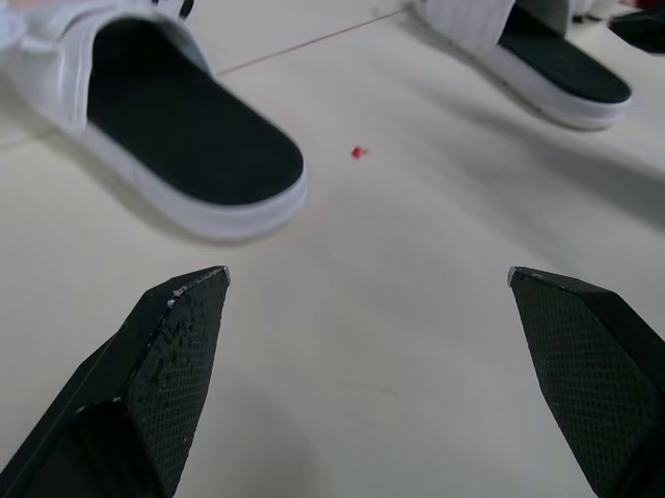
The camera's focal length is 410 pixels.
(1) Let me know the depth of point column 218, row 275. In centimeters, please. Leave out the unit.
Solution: 9.7
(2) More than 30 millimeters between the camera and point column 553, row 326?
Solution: Yes
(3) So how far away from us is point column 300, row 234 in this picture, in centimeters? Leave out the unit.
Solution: 21.6
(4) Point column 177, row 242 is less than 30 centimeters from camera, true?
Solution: Yes
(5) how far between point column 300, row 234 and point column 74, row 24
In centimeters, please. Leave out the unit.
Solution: 15.3
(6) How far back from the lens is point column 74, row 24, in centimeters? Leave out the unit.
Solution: 19.8
